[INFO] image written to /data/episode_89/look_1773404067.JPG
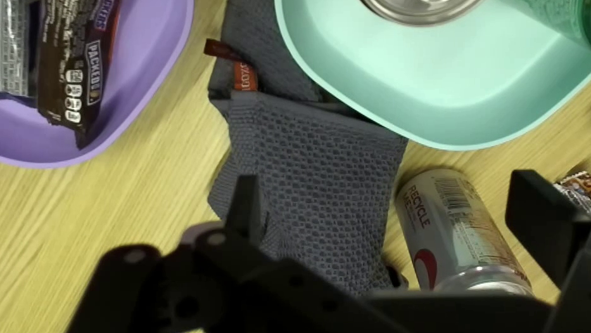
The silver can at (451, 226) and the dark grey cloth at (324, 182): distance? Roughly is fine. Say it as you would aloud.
Eight centimetres
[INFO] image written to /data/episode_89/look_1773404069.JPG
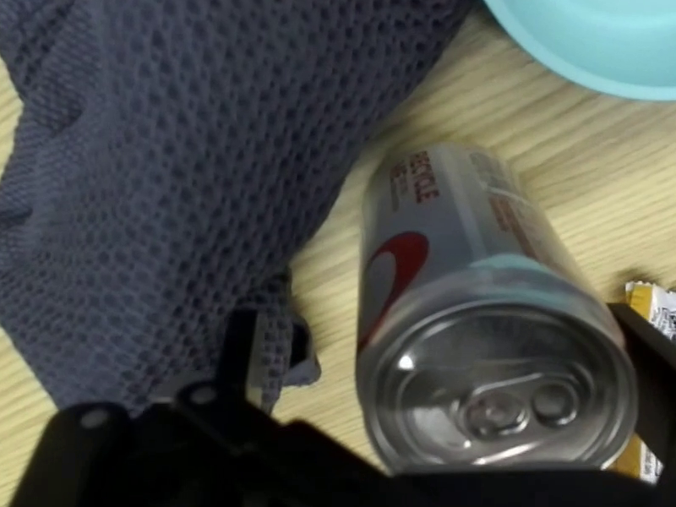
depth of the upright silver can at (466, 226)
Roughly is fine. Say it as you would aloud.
Fourteen centimetres
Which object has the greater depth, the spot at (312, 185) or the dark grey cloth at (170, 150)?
The spot at (312, 185)
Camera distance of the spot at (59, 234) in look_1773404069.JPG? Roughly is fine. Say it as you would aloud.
Eighteen centimetres
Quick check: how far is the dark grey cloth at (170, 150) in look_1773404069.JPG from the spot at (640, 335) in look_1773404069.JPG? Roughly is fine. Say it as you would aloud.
Twelve centimetres
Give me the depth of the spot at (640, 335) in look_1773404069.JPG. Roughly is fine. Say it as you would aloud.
Fourteen centimetres
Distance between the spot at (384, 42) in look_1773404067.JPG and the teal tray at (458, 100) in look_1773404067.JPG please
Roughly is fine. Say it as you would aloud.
Six centimetres
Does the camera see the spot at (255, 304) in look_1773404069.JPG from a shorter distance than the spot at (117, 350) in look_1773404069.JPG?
No
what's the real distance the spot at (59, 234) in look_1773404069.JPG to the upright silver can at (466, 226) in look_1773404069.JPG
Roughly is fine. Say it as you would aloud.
Twelve centimetres
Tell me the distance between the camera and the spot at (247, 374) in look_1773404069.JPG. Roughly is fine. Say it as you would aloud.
Twelve centimetres
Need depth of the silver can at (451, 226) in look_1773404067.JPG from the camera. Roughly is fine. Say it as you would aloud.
Twenty-seven centimetres
